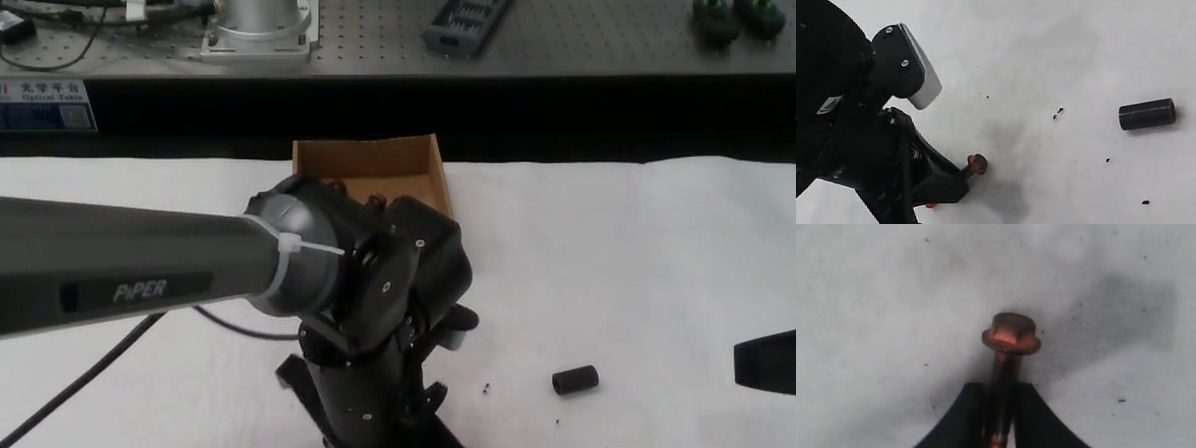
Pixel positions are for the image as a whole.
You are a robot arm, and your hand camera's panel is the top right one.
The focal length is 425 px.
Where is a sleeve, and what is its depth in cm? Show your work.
Pixel: (1148, 113)
Edge pixels: (1145, 102), (1149, 127)
Apparent size = sqrt((1149 - 1145)^2 + (127 - 102)^2) = 25 px
True size ≈ 1.7 cm
Distance from the camera = focal length * true size / apparent size = 425 * 1.7 / 25 = 28.9 cm
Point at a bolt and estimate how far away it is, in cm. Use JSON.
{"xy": [976, 161], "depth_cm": 36.8}
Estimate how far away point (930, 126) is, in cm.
44.0
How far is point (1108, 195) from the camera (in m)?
0.311
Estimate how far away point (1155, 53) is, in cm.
32.5
